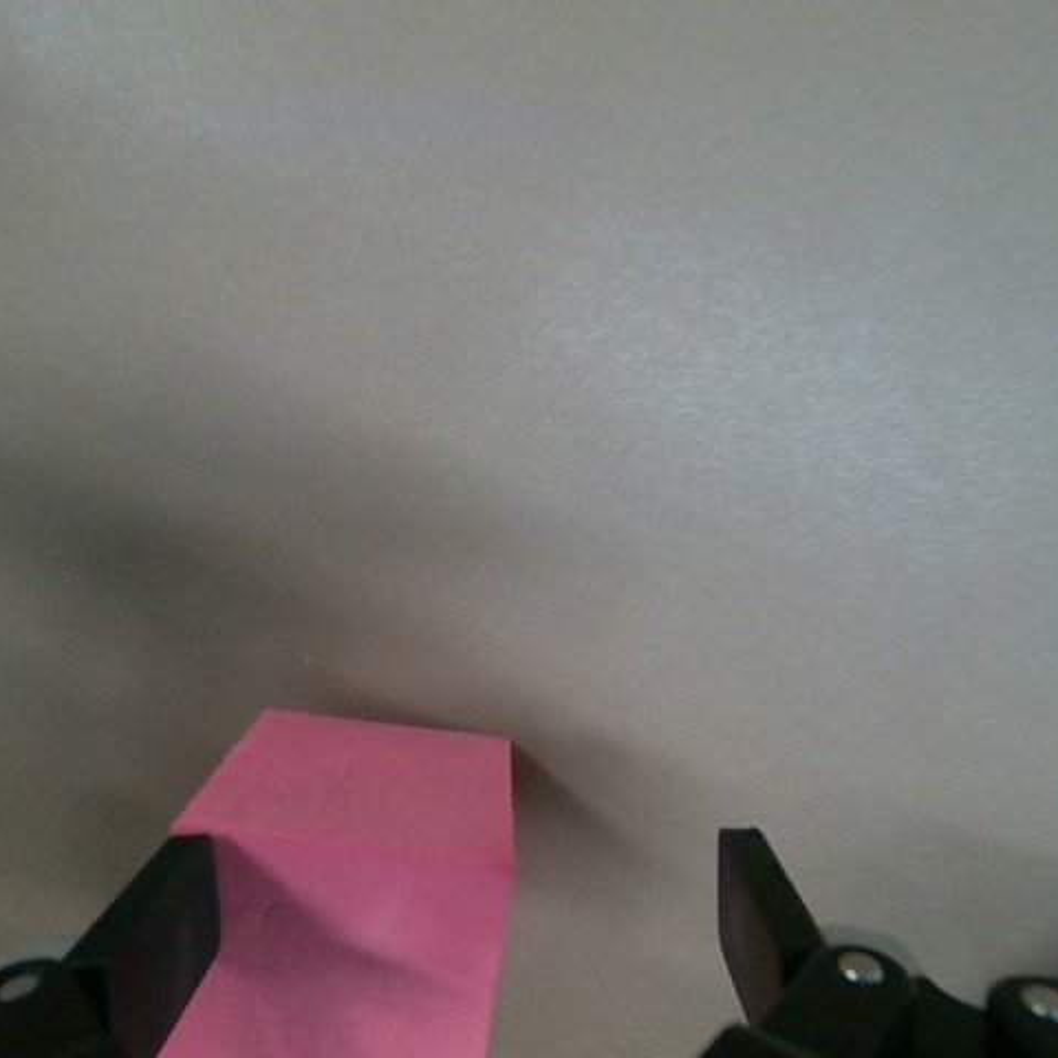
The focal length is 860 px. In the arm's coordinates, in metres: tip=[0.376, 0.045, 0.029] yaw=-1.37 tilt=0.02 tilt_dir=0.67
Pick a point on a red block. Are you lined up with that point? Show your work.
Red block: pixel (355, 904)
Spot straight below the gripper: (469, 843)
Offset right in the picture ≈ -0.017 m
Offset up in the picture ≈ -0.001 m
Picture right, in the arm's axes = (cos(yaw), sin(yaw)) = (cos(-1.37), sin(-1.37)) = (0.199, -0.980)
Picture up, in the arm's axes = (-sin(yaw), cos(yaw)) = (0.980, 0.199)
Move = offset right · picture right + offset up · picture up = -0.017 · (0.199, -0.980) + (-0.001) · (0.980, 0.199) = (-0.004, 0.016) m
Goal = tip + move = (0.376, 0.045) + (-0.004, 0.016) = (0.372, 0.061) m
Length of the move = √((-0.004)² + 0.016²) = 0.016 m
Lined up (within 0.02 m)? 0.016 < 0.02, so yes
